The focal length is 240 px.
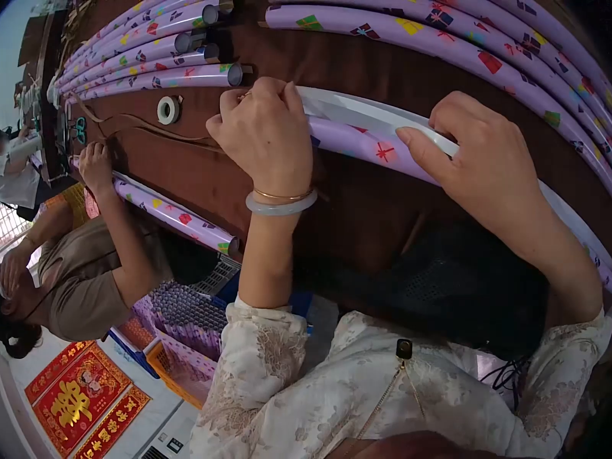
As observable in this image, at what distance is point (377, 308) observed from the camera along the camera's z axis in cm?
31.2

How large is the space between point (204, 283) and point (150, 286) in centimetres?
81.5

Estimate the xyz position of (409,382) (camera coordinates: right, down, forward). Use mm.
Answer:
(118, 166, 200)

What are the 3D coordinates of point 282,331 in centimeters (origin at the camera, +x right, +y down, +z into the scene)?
(-2.8, 12.8, 27.2)

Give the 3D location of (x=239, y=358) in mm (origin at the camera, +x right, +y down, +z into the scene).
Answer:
(-72, 144, 225)

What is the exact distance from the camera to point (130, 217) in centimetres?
44.3

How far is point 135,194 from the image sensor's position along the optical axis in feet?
1.226

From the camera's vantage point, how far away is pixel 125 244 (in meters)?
0.428

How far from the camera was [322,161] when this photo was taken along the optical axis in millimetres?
259

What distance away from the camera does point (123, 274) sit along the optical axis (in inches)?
16.33

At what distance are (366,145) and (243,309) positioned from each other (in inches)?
9.43

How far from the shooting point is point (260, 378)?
21.4 centimetres

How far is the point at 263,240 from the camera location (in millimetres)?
228

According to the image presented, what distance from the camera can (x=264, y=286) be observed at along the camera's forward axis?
0.878ft
